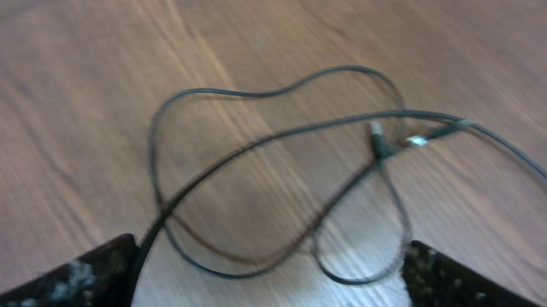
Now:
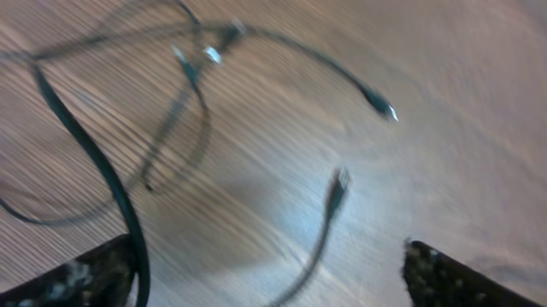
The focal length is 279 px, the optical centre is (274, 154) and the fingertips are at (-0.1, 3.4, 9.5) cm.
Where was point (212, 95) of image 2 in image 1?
[396, 180]
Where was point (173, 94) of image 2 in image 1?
[355, 167]
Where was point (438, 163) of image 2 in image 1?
out of view
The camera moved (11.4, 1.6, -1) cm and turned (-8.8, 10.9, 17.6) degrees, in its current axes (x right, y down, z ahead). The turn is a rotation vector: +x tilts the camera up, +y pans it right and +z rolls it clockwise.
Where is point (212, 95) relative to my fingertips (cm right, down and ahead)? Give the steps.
Same point in image 1: (396, 180)
Lens distortion: small
Without the rotation = (396, 180) rotated by (8.8, -10.9, -17.6) degrees = (334, 109)
Parallax in x = 334 − 212 = 122 px
Pixels from centre = 334 − 274 = 60 px
Depth = (focal length × move right − pixels from centre × move ahead) ÷ parallax = (279 × 11.4 − 60 × (-1)) ÷ 122 = (3180.6 − (-60)) ÷ 122 = 3240.6 ÷ 122 = 26.6 cm
Right of the camera = (x − centre x) × depth ÷ focal length = (212 − 274) × 26.6 ÷ 279 = -5.9 cm
Down from the camera = (y − centre y) × depth ÷ focal length = (95 − 154) × 26.6 ÷ 279 = -5.6 cm
From the fingertips = (right, down, depth) − fingertips = (-5.9, -5.6, 26.6) − (-0.1, 3.4, 9.5) = (-5.8, -9.0, 17.1) cm
Between the fingers? no
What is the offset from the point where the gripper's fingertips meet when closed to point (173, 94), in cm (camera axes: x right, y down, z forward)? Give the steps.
Same point in image 1: (355, 167)
Lens distortion: small
Without the rotation = (355, 167) rotated by (8.8, -10.9, -17.6) degrees = (295, 108)
Parallax in x = 295 − 173 = 122 px
Pixels from centre = 295 − 274 = 21 px
Depth = (focal length × move right − pixels from centre × move ahead) ÷ parallax = (279 × 11.4 − 21 × (-1)) ÷ 122 = (3180.6 − (-21)) ÷ 122 = 3201.6 ÷ 122 = 26.2 cm
Right of the camera = (x − centre x) × depth ÷ focal length = (173 − 274) × 26.2 ÷ 279 = -9.5 cm
Down from the camera = (y − centre y) × depth ÷ focal length = (94 − 154) × 26.2 ÷ 279 = -5.6 cm
From the fingertips = (right, down, depth) − fingertips = (-9.5, -5.6, 26.2) − (-0.1, 3.4, 9.5) = (-9.4, -9.0, 16.7) cm
Between the fingers? no
